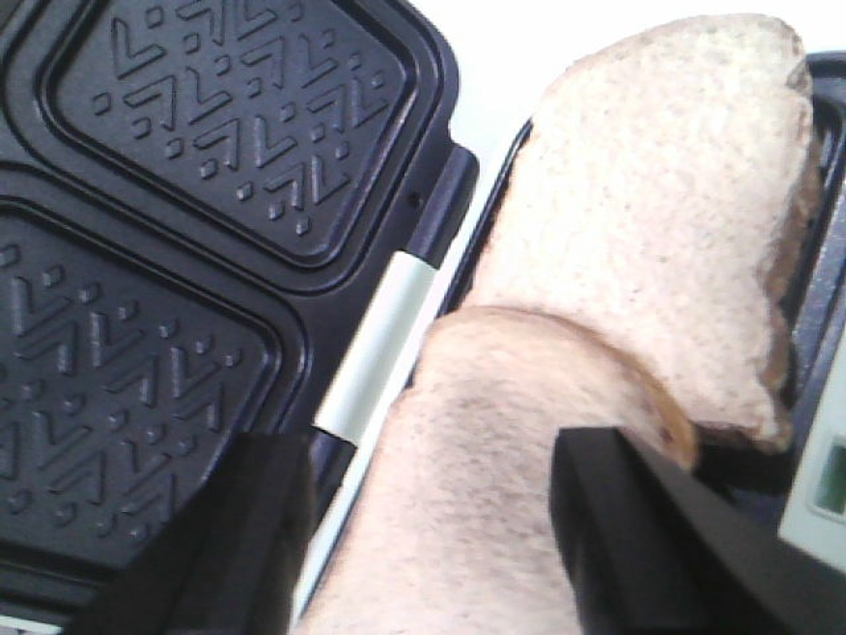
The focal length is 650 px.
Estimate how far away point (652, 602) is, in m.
0.068
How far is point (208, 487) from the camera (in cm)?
9.4
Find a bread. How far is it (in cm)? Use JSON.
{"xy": [662, 184], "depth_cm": 18.7}
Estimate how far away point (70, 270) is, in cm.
20.8
